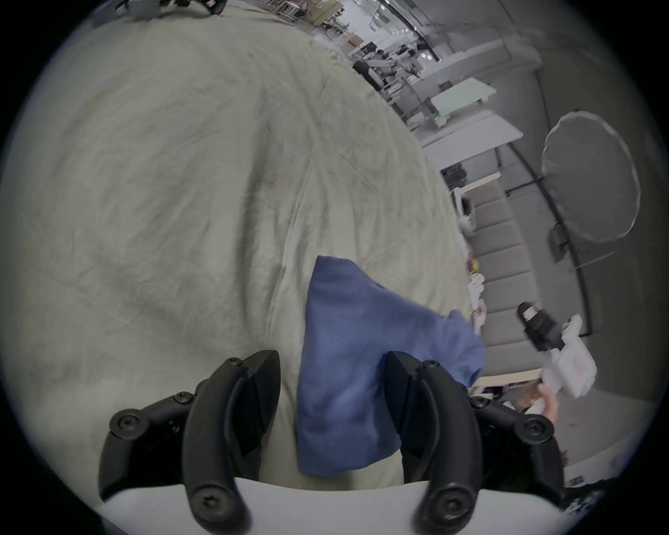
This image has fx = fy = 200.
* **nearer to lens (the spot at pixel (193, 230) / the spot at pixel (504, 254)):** The spot at pixel (193, 230).
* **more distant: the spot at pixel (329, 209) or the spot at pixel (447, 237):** The spot at pixel (447, 237).
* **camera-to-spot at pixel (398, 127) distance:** 51.2 centimeters.
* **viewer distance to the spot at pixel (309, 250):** 12.7 centimeters.
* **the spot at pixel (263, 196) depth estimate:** 11.0 centimeters.
